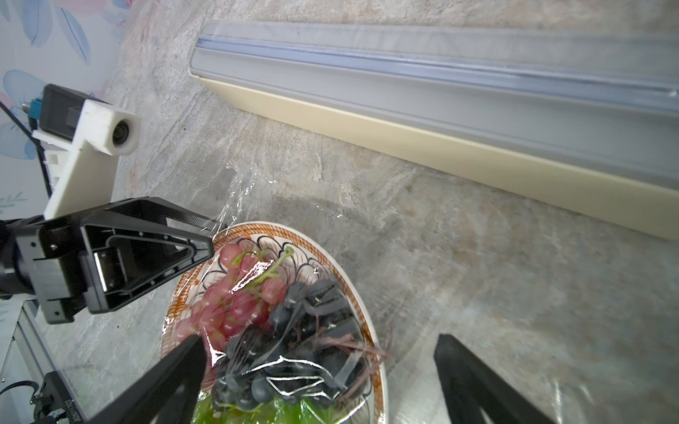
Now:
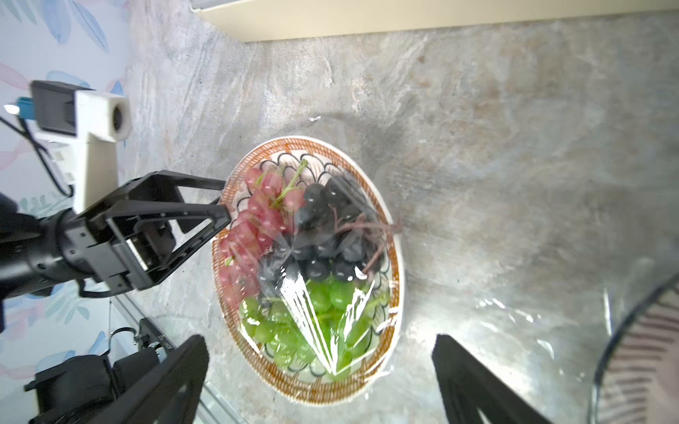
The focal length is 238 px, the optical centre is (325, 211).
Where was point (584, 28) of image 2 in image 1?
[550, 213]
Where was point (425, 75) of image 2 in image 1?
[411, 204]
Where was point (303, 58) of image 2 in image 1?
[296, 145]
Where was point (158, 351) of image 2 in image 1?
[61, 423]
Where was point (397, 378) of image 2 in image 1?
out of view
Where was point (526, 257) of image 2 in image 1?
hidden
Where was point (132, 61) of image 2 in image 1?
[114, 80]
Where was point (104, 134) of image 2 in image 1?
moved
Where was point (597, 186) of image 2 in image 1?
[558, 365]
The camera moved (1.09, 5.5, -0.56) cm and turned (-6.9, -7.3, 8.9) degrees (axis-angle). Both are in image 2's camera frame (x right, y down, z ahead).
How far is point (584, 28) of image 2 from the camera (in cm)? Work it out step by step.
Same point in image 1: (550, 213)
Lens distortion: small, but non-square pixels can throw off triangulation
Depth by eye ~ 12.9 cm
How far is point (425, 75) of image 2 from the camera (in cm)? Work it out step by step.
Same point in image 1: (411, 204)
Lens distortion: small, but non-square pixels can throw off triangulation
Depth by eye ~ 17.3 cm
